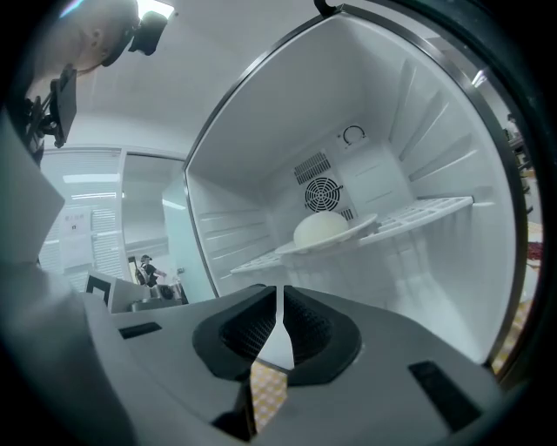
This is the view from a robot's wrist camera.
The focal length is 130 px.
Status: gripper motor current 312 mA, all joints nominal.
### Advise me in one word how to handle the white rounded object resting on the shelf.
Gently

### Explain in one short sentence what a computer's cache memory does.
It keeps frequently used data close to the processor so it can be accessed faster.

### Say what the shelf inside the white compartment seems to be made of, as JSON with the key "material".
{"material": "plastic"}

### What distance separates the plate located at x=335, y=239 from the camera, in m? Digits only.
0.123

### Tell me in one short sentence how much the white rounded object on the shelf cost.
I can't tell its price from the photo.

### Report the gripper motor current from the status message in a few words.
312 mA

